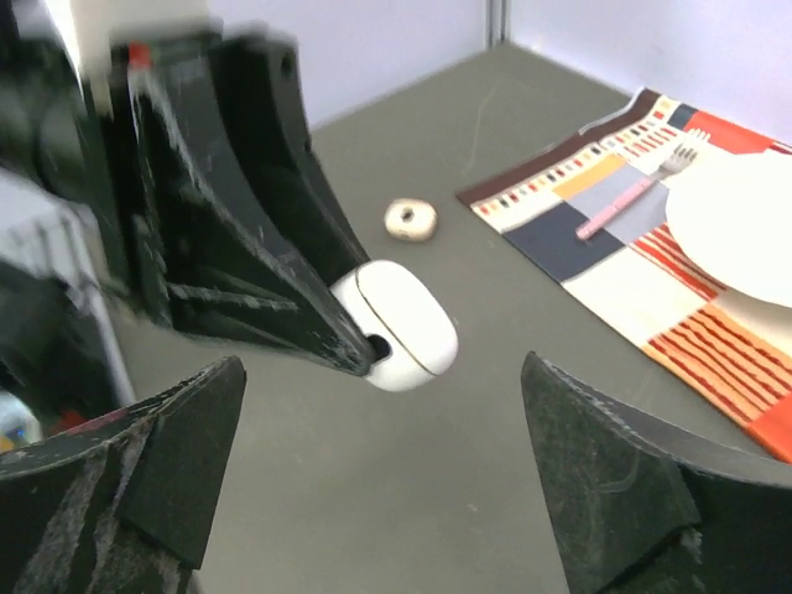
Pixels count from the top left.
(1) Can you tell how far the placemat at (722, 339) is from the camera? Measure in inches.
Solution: about 16 in
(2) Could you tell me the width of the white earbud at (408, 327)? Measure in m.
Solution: about 0.03 m
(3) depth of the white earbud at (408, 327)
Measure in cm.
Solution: about 18 cm
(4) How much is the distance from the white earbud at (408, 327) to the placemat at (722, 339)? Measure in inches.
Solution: about 14 in
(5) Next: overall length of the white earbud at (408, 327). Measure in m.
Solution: about 0.05 m
